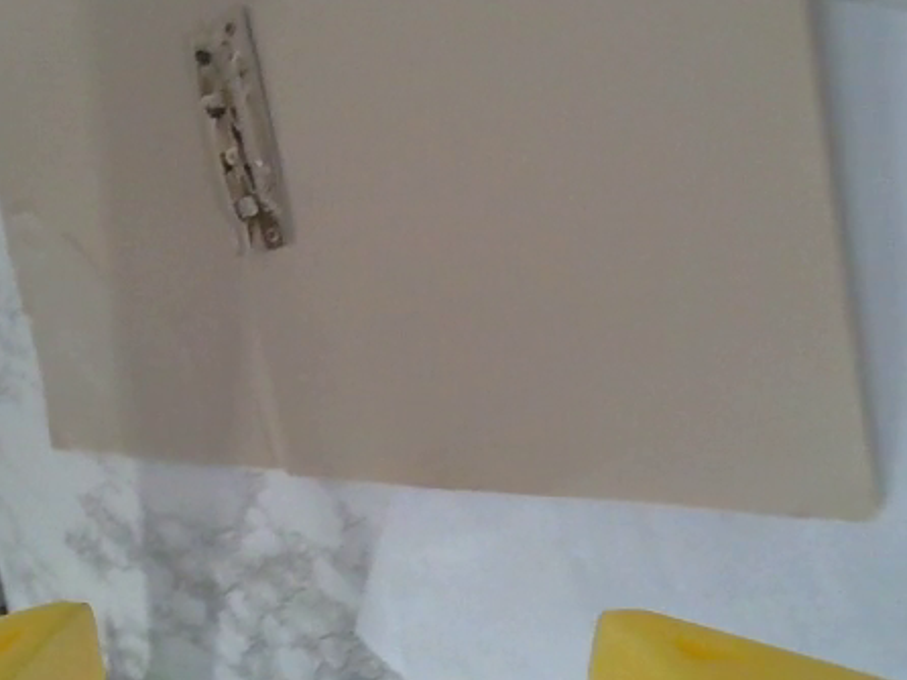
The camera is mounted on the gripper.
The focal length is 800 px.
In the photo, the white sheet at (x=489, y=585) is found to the right of the gripper.
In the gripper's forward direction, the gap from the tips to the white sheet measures 17 centimeters.
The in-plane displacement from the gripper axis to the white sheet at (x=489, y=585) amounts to 5 centimeters right and 14 centimeters down.
